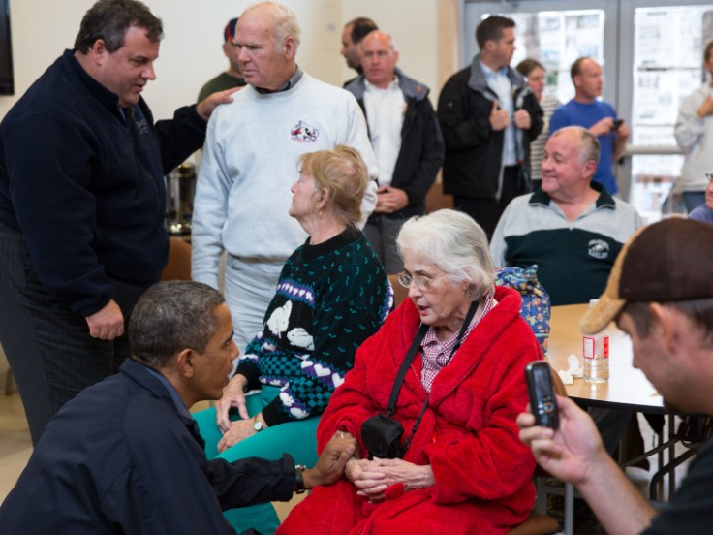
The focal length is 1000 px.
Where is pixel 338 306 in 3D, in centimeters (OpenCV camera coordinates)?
(-5, 11, 277)

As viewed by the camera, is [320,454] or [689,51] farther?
[689,51]

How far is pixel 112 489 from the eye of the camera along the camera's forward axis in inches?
73.4

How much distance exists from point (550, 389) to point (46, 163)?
161cm

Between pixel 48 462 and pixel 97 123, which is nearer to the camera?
pixel 48 462

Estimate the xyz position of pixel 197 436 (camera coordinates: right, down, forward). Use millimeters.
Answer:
(-342, 362, 2151)

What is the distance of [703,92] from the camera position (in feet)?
23.5

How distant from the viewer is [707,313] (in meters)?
1.41

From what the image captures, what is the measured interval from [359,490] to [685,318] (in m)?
1.14

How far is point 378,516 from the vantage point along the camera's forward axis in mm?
2270

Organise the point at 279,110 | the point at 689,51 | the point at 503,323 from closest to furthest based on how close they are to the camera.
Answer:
the point at 503,323, the point at 279,110, the point at 689,51

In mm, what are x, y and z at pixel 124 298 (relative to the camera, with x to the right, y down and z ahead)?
(-683, 90, 2952)

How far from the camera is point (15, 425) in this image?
15.5 feet

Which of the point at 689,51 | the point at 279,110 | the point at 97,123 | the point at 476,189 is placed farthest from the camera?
the point at 689,51

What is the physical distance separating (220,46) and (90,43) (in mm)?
4249

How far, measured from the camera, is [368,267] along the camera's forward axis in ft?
9.29

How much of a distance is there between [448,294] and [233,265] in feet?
4.05

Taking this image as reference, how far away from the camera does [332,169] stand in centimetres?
292

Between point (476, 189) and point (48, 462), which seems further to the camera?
point (476, 189)

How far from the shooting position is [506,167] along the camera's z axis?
6.30 m

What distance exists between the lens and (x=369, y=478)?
2.33 metres

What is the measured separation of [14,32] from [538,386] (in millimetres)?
4336

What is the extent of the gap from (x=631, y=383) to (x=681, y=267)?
4.56 feet
